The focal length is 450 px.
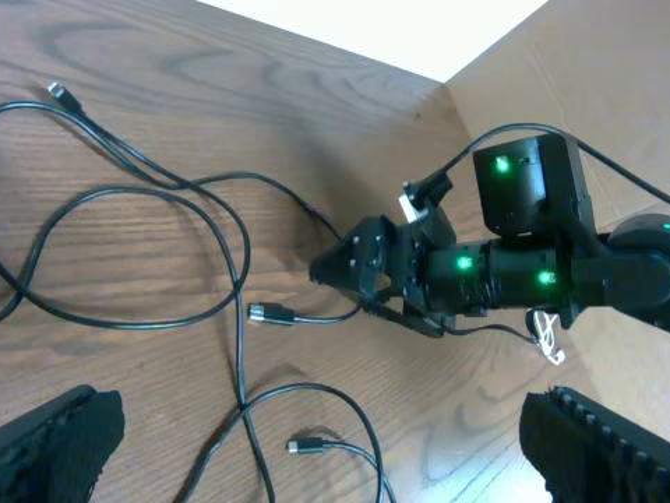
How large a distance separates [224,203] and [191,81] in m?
0.14

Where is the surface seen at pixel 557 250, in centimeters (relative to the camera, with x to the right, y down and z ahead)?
(15.3, -0.1, 31.4)

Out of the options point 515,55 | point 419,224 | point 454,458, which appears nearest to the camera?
point 419,224

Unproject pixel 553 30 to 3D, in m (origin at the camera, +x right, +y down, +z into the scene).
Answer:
(0.402, -0.409, 0.839)

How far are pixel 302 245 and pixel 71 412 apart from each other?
0.39 m

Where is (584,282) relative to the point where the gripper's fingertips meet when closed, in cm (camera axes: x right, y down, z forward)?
(16.2, -1.4, 19.7)

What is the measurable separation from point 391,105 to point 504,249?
0.48m

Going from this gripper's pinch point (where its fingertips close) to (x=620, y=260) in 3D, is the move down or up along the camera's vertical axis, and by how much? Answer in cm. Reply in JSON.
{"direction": "up", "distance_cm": 2.8}

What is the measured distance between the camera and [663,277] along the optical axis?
0.874ft

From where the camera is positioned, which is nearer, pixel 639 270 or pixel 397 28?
pixel 639 270

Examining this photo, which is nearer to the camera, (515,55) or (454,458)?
(454,458)

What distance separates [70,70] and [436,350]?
47.1 centimetres

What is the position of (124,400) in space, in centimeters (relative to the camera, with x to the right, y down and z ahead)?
(-13.5, 9.6, 28.7)

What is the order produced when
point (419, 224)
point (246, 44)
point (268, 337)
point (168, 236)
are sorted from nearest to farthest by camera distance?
point (168, 236) → point (268, 337) → point (419, 224) → point (246, 44)

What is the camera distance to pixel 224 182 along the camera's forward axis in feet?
1.39

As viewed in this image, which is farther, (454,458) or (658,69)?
(658,69)

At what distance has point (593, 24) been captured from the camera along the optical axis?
2.611 ft

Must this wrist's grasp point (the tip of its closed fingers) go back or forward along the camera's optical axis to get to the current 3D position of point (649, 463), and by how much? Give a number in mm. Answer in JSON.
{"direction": "back", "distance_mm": 30}

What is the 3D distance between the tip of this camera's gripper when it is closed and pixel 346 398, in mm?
336

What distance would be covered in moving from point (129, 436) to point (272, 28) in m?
0.52

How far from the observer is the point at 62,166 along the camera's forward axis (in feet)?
1.05

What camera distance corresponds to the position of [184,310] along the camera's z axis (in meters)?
0.34

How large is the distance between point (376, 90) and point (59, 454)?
2.421 ft

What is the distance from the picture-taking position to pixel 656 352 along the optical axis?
803 mm

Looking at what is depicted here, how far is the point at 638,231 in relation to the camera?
0.946ft

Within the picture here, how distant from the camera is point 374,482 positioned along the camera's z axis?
0.40 metres

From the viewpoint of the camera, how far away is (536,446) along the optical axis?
90 mm
